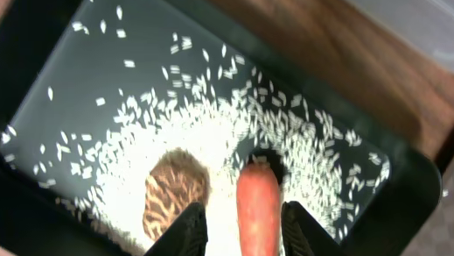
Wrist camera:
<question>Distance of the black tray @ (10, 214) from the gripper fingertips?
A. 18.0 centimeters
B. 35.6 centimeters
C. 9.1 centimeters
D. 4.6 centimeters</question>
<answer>A</answer>
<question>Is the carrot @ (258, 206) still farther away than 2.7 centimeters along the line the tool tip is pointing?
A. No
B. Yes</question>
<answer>B</answer>
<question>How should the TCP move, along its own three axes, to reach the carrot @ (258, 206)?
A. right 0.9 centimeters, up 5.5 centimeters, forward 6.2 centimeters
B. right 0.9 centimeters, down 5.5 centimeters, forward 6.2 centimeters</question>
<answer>B</answer>
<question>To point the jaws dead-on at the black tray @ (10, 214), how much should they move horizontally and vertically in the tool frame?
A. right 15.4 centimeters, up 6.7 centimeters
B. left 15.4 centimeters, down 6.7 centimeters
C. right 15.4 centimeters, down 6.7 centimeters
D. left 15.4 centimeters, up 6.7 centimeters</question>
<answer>B</answer>
